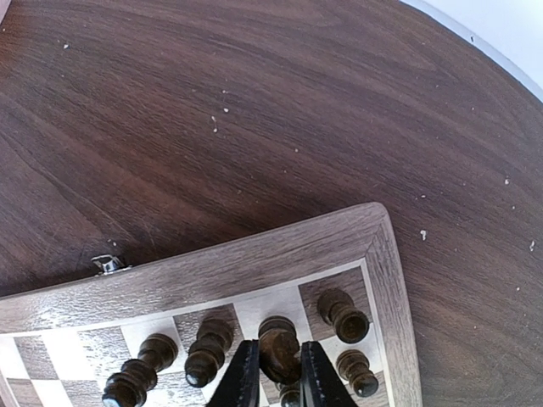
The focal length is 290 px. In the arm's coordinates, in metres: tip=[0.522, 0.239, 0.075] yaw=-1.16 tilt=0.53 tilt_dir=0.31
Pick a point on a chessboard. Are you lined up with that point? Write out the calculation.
Chessboard: pixel (69, 335)
Spot straight below the gripper: (280, 355)
Gap right in the picture ≈ -0.114 m
Gap up in the picture ≈ -0.015 m, ignoring height (the point only appears above the landing spot because of the viewpoint)
Picture right, in the arm's axes = (cos(yaw), sin(yaw)) = (cos(-1.16), sin(-1.16)) = (0.399, -0.917)
Picture up, in the arm's axes = (-sin(yaw), cos(yaw)) = (0.917, 0.399)
Move = gap right × picture right + gap up × picture up = -0.114 × (0.399, -0.917) + (-0.015) × (0.917, 0.399) = (-0.059, 0.099) m
Goal = tip + move = (0.522, 0.239) + (-0.059, 0.099) = (0.463, 0.338) m
Distance to move = √((-0.059)² + 0.099²) = 0.115 m
Lined up (within 0.02 m)? 0.115 ≥ 0.02, so no
